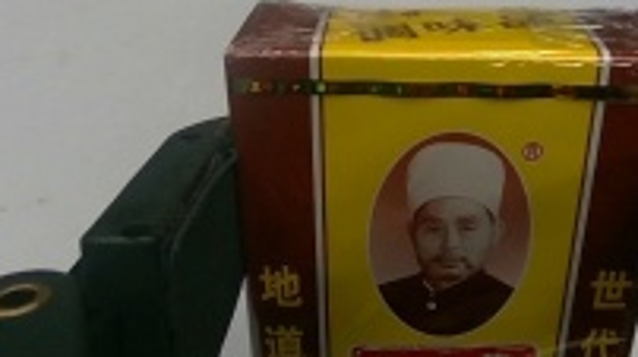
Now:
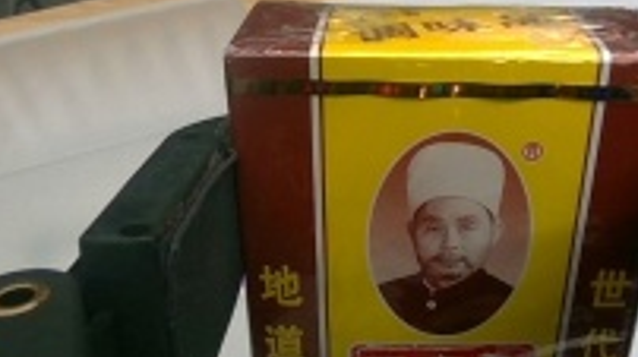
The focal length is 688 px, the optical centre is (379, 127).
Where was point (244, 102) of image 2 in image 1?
on the gripper
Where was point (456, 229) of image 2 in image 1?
moved
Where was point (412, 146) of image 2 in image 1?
moved
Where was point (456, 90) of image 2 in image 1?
moved
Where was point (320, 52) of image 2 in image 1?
moved
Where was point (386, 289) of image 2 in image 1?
moved
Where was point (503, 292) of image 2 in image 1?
moved
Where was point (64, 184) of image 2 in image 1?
out of view
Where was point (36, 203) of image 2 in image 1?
out of view
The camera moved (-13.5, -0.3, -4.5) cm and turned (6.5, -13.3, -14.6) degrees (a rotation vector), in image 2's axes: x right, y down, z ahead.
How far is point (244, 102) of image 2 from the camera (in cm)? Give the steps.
In image 1: it moves with the camera, so can't triangulate
Depth ≈ 8.4 cm
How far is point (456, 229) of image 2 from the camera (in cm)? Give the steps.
In image 1: it moved, so can't triangulate
Depth ≈ 9.1 cm
